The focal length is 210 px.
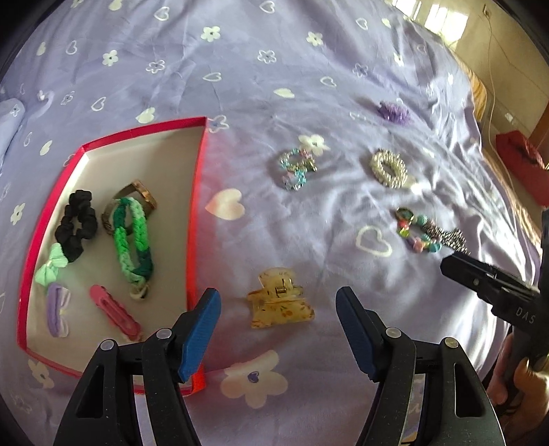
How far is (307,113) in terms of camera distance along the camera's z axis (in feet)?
1.004

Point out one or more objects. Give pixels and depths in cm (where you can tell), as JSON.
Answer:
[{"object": "green braided band", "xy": [131, 241]}, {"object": "mint bow", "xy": [49, 267]}, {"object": "pink clip", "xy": [114, 312], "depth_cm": 11.6}, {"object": "bronze cuff", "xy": [141, 194], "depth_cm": 17.1}, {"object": "bed", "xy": [275, 67], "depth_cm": 38.0}, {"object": "lilac clip", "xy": [58, 310]}]

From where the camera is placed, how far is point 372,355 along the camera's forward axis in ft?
0.197

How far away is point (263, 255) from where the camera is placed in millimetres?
168

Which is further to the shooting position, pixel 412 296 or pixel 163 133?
pixel 163 133

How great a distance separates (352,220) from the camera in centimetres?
20.1

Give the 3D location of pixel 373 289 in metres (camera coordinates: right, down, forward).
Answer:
(0.080, 0.053, 0.153)

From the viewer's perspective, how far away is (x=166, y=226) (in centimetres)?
17.7

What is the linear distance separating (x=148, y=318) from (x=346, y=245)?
174 millimetres

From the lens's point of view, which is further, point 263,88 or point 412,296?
point 263,88

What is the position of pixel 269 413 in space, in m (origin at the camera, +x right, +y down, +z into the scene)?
(-0.003, 0.114, 0.091)

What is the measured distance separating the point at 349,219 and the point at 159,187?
0.199m

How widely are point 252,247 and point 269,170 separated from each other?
0.098 m

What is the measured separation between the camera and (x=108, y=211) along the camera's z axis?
176mm

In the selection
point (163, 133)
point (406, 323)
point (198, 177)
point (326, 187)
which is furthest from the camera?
point (163, 133)

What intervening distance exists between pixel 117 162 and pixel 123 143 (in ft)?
0.113

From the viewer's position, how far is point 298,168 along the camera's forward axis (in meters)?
0.236

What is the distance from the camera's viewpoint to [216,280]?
0.151m
